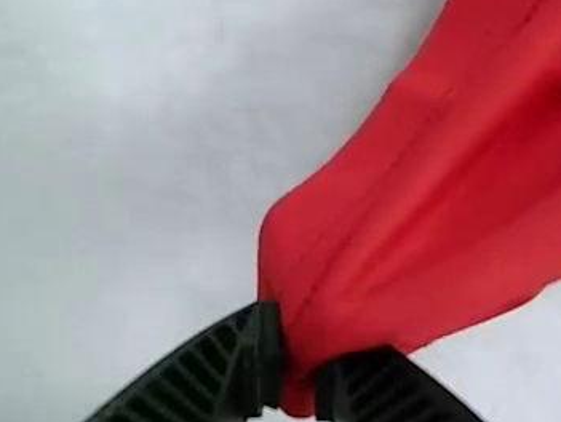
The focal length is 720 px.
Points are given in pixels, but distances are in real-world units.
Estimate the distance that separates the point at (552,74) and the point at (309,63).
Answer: 68 millimeters
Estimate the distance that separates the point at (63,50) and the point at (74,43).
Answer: 4 millimeters
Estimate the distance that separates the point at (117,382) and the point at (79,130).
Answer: 74 millimeters
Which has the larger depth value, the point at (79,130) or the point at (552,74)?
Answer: the point at (79,130)
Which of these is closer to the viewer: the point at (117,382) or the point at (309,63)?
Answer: the point at (309,63)
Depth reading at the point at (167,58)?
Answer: 194 millimeters
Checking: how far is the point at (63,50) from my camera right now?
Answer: 200 millimeters
